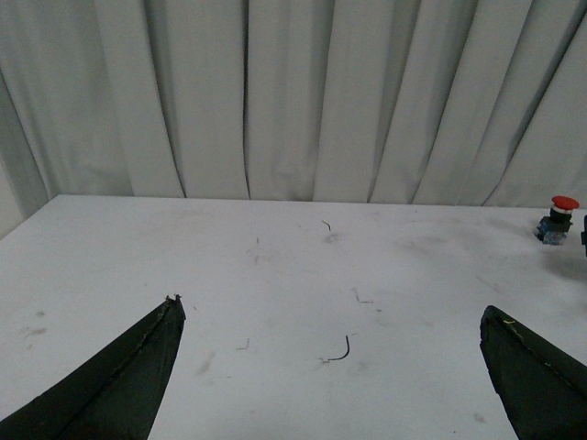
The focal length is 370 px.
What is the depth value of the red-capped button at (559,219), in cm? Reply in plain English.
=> The estimated depth of the red-capped button at (559,219) from the camera is 59.3cm.
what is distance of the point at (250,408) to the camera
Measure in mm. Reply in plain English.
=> The point at (250,408) sits 344mm from the camera.
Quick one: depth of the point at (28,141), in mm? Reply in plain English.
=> Measured from the camera, the point at (28,141) is 617mm away.
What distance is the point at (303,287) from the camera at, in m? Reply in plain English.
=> The point at (303,287) lies at roughly 0.498m from the camera.
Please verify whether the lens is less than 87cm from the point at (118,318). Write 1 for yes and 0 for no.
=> 1
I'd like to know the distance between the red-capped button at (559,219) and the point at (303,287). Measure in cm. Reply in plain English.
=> The actual distance between the red-capped button at (559,219) and the point at (303,287) is close to 44.2cm.
